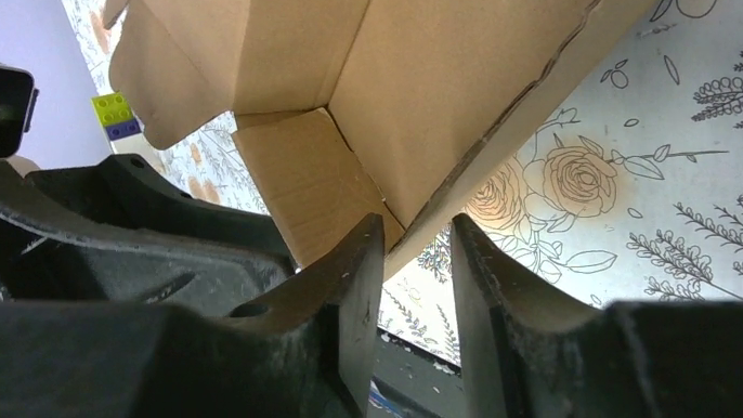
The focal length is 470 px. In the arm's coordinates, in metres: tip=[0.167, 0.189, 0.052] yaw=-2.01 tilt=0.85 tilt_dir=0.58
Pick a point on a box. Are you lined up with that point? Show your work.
Box: at (368, 23)
Where the gripper would land if lowered straight down: (503, 171)
Error right in the picture ~ -0.061 m
Error up in the picture ~ 0.050 m
Picture right, in the arm's axes = (cos(yaw), sin(yaw)) = (cos(-2.01), sin(-2.01)) = (-0.425, -0.905)
Picture up, in the arm's axes = (-sin(yaw), cos(yaw)) = (0.905, -0.425)
Move = error right * picture right + error up * picture up = -0.061 * (-0.425, -0.905) + 0.050 * (0.905, -0.425) = (0.071, 0.034) m
Goal = tip + move = (0.167, 0.189) + (0.071, 0.034) = (0.238, 0.223) m
Distance to move = sqrt(0.071**2 + 0.034**2) = 0.079 m
Lined up (within 0.02 m)? 0.079 >= 0.02, so no
